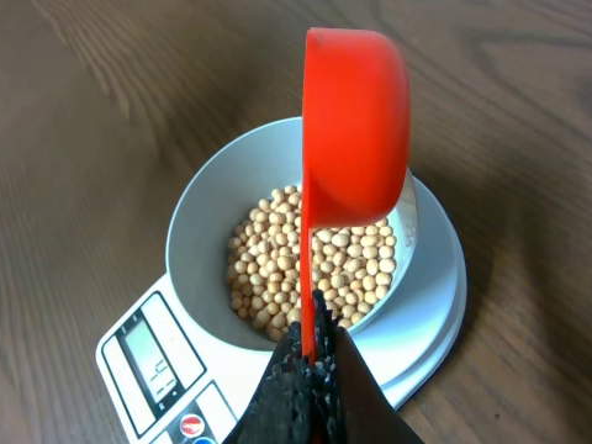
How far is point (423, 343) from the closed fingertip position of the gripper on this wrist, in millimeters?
107

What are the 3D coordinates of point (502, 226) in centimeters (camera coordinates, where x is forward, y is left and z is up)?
(23.4, -12.2, -0.3)

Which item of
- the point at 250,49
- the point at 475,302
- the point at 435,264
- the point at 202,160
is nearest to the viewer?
the point at 435,264

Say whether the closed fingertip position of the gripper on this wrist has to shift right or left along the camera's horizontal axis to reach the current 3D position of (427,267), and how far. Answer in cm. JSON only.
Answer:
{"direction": "right", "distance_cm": 6.3}

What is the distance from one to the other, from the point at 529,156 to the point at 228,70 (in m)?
0.273

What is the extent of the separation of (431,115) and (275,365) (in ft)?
0.829

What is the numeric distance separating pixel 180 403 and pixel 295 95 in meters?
0.248

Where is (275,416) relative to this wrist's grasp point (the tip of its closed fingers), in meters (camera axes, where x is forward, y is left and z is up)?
(-0.031, 0.005, 0.003)

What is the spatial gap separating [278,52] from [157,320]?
0.263 metres

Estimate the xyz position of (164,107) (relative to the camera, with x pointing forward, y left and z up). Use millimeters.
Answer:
(387, 127, 110)

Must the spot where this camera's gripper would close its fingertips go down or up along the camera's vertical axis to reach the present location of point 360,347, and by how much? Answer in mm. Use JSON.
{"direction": "down", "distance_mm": 25}

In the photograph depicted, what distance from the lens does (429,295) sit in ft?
0.623

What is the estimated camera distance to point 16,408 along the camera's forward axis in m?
0.276

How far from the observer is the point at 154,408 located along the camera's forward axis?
229mm

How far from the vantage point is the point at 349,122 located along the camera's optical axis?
111 millimetres

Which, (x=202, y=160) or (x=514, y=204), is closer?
(x=514, y=204)

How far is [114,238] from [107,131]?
13.3cm

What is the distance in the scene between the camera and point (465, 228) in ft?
0.786

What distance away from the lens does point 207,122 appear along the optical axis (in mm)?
357

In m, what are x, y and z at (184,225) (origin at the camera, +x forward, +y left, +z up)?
(0.204, 0.056, -0.002)

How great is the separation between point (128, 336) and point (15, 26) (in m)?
0.580

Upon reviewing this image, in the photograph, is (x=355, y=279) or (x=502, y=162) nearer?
(x=355, y=279)

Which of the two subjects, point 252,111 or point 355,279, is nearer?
point 355,279

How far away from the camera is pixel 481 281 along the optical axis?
0.729 feet

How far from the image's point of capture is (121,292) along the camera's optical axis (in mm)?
296

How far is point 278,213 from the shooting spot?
0.741 ft

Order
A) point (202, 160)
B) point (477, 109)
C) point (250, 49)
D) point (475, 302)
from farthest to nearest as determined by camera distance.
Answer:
1. point (250, 49)
2. point (202, 160)
3. point (477, 109)
4. point (475, 302)
